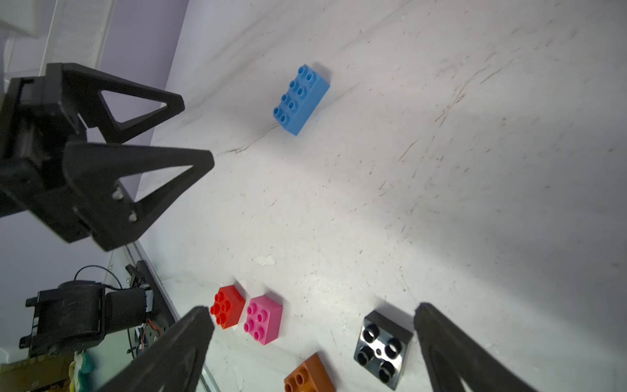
**Point (x=94, y=377) or point (x=542, y=14): which one is farther away from the camera?**
Point (x=94, y=377)

**Please determine how far apart point (x=506, y=60) and point (x=319, y=272) are.**
Around 211 millimeters

**Estimate how far from the lens point (x=277, y=236) is.**
Around 254 millimeters

**How much more distant than point (x=319, y=272) is point (x=247, y=85)?**
Around 117 millimeters

